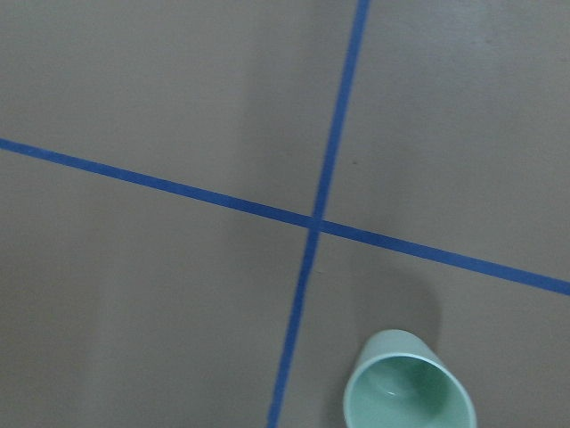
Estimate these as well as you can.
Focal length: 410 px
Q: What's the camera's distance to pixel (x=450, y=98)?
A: roughly 32.4 cm
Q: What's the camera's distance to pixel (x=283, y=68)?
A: roughly 34.8 cm
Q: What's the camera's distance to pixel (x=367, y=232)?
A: roughly 34.0 cm
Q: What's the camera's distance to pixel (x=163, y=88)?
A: roughly 36.9 cm
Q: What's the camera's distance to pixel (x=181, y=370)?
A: roughly 37.4 cm
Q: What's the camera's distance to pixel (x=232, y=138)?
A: roughly 35.9 cm
